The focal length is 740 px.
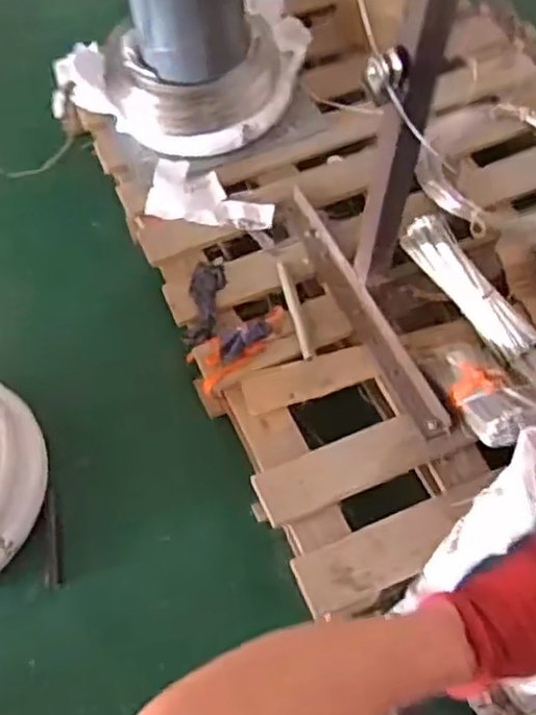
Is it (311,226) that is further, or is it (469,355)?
(311,226)

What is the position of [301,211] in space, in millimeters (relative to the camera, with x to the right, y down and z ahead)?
(70, -304, 1528)

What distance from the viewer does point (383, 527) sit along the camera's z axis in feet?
4.260

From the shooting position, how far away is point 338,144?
168.1cm

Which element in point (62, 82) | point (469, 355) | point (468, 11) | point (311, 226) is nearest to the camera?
point (469, 355)

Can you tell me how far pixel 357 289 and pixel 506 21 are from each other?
0.854 metres

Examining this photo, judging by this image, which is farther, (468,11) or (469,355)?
(468,11)

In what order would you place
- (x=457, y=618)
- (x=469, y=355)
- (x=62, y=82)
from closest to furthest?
(x=457, y=618) < (x=469, y=355) < (x=62, y=82)

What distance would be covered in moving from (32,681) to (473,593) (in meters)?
1.047

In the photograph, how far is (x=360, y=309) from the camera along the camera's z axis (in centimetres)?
144.1

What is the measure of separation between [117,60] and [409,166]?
767 millimetres

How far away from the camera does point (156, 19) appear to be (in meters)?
1.409

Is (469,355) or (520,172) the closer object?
(469,355)

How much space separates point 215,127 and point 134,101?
185mm

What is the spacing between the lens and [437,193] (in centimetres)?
154.5

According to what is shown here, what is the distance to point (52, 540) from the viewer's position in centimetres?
140.8

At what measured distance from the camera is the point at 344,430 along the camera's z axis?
4.654 feet

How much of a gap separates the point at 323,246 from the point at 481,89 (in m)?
0.665

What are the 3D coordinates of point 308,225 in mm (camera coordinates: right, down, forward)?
(83, -273, 1529)

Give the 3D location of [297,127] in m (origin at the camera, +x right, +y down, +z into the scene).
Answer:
(0.066, -0.513, 1.636)

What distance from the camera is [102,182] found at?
165.6 centimetres

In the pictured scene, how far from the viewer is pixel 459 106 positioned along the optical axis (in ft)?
5.581

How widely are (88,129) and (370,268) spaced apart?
0.762m
